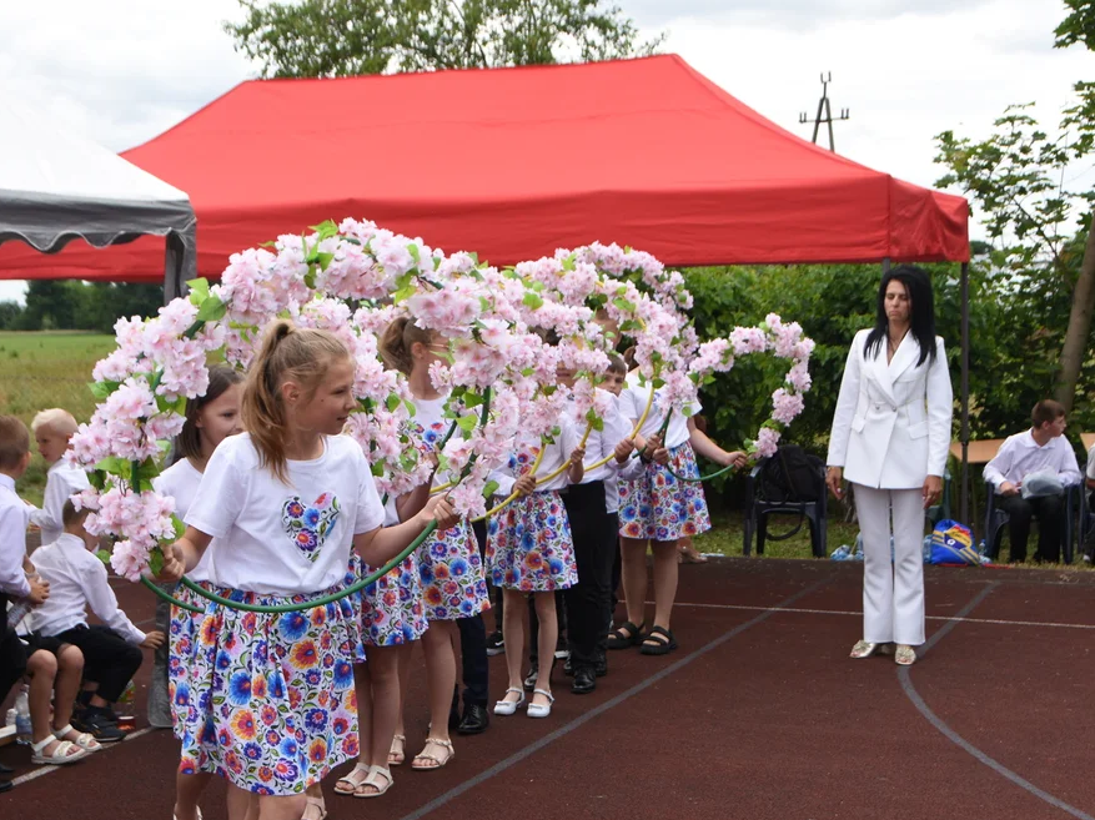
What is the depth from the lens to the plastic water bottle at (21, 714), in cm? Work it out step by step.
Edge pixels: (24, 684), (30, 744)
True span across the line of sight ≈ 26.1 cm
Apparent span = √((30 - 24)² + (744 - 684)²) = 60 px
Focal length ≈ 1400 px
Depth = focal length × true span / apparent span = 1400 × 26.1 / 60 = 609.0 cm
